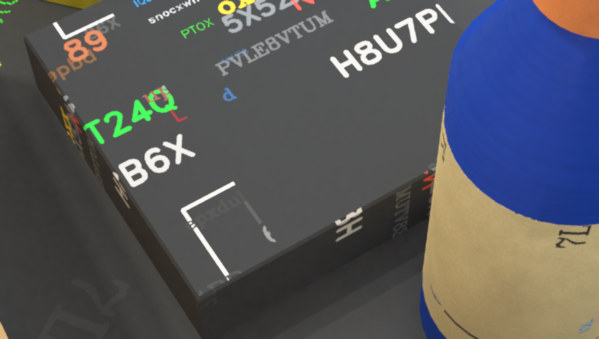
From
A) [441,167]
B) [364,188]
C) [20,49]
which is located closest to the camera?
[441,167]

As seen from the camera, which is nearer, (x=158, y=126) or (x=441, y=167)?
(x=441, y=167)

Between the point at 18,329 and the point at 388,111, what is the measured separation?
4.81 inches

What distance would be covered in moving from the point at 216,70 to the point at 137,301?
2.81 inches

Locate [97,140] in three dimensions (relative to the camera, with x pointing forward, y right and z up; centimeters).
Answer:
(39.3, -5.8, 0.8)

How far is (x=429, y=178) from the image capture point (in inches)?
15.30

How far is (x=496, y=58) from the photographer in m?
0.29

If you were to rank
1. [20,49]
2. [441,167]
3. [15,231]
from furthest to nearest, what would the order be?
1. [20,49]
2. [15,231]
3. [441,167]

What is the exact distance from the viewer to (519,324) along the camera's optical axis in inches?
13.46

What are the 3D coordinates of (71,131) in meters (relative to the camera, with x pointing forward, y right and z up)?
(0.418, -0.069, 0.011)

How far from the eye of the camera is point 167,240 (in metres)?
0.38

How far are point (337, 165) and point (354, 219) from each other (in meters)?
0.02

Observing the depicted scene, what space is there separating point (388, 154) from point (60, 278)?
0.10 metres

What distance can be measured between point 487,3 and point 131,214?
0.465ft

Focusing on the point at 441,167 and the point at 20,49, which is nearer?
the point at 441,167

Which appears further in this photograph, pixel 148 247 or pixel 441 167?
pixel 148 247

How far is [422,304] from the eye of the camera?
384 mm

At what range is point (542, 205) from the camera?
0.30 metres

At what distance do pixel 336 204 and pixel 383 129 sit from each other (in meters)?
0.03

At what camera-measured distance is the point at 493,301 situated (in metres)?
0.34

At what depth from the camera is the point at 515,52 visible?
11.10 inches

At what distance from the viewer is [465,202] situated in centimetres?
31.5

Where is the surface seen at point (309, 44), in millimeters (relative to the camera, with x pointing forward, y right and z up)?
(412, 3, 37)
